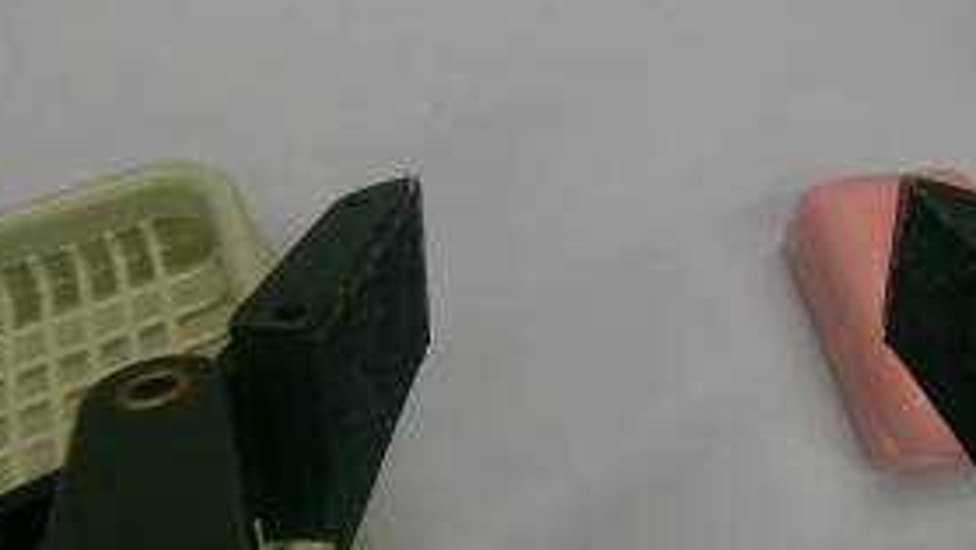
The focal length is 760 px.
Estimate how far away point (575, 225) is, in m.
0.23
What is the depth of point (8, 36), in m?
0.26
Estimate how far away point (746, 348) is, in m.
0.21
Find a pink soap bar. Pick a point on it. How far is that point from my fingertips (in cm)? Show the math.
Where the fingertips would meet: at (642, 236), depth ≈ 11.4 cm
Pink soap bar: at (841, 229), depth ≈ 19.9 cm
Forward = object depth - fingertip depth = 19.9 - 11.4 = 8.5 cm
Right of the fingertips ≈ 6.0 cm
Down from the fingertips ≈ 0.4 cm
Total distance = √(forward² + right² + down²) = √(8.5² + 6.0² + 0.4²) = 10.4 cm
